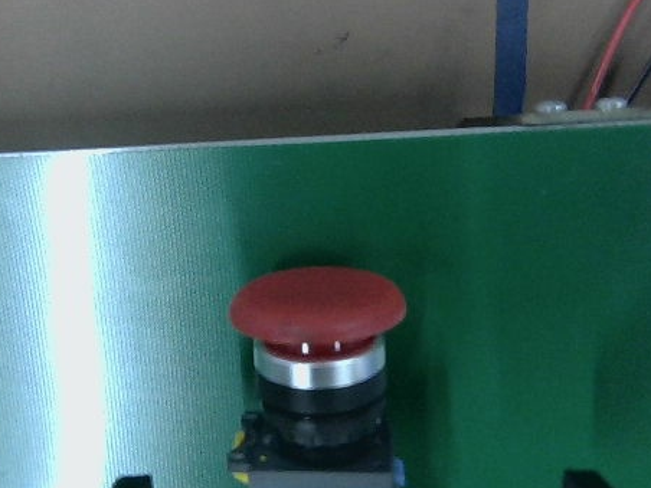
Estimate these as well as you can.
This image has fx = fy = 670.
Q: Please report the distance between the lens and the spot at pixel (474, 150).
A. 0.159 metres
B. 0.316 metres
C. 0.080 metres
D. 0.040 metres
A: A
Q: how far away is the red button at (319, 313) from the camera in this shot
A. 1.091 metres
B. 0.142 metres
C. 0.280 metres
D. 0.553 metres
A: B
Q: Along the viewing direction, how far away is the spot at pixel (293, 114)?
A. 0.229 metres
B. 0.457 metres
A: A
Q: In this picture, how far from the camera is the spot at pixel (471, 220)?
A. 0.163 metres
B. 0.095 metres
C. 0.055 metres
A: A
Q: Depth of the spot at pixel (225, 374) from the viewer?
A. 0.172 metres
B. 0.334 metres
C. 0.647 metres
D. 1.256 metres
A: A
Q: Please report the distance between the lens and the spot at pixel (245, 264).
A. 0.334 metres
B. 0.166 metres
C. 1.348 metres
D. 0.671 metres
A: B
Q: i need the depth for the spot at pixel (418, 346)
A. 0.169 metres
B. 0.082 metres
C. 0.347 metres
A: A
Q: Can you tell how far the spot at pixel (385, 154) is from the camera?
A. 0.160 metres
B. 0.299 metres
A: A
